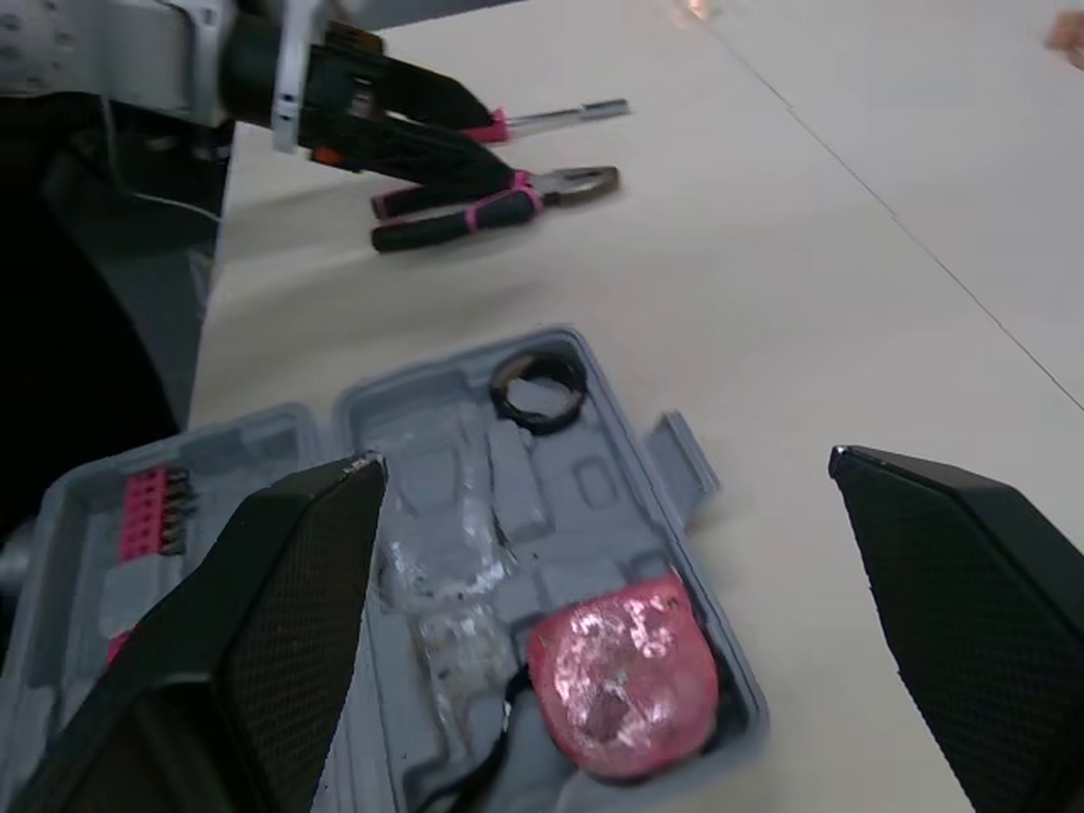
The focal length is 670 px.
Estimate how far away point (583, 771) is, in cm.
20.8
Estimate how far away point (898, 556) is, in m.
0.09
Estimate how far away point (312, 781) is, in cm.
7.2
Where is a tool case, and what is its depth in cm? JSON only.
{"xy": [510, 525], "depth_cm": 26.4}
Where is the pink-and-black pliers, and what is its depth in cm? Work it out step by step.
Location: (514, 204)
Edge pixels: (383, 223), (618, 181)
Size in pixels = √((618 − 383)² + (223 − 181)²) = 239 px
Physical size ≈ 15.2 cm
Distance from the camera = focal length × physical size / size in pixels = 670 × 15.2 / 239 = 42.6 cm
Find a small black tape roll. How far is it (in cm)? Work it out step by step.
Location: (547, 365)
Edge pixels: (490, 392), (585, 392)
Size in pixels = 585 − 490 = 95 px
Physical size ≈ 4.4 cm
Distance from the camera = focal length × physical size / size in pixels = 670 × 4.4 / 95 = 31.0 cm
